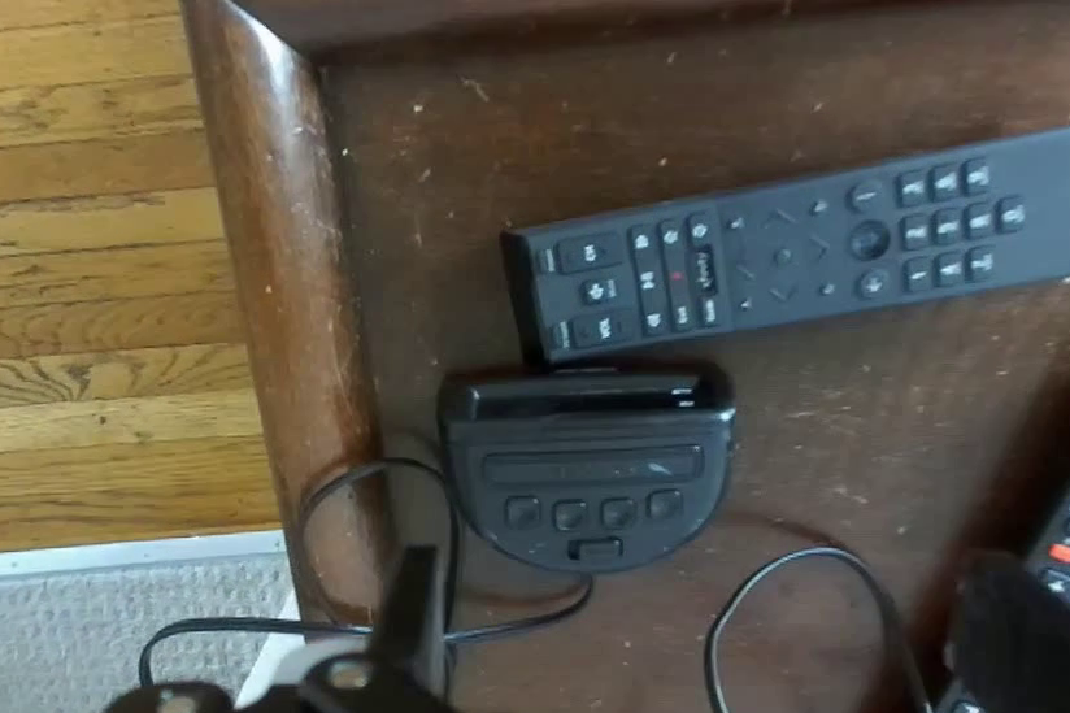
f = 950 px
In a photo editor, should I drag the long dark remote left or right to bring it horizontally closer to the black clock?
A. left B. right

A

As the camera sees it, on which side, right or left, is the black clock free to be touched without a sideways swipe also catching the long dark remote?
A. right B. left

B

